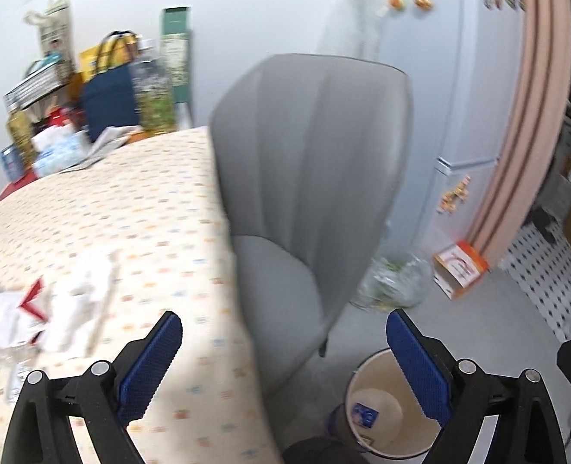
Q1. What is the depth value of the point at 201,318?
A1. Close to 19.6 cm.

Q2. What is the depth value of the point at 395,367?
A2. Close to 52.0 cm.

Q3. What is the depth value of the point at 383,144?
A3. Close to 35.7 cm.

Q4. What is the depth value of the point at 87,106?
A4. Close to 47.5 cm.

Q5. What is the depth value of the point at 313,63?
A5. Close to 49.4 cm.

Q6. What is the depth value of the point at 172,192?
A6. Close to 33.7 cm.

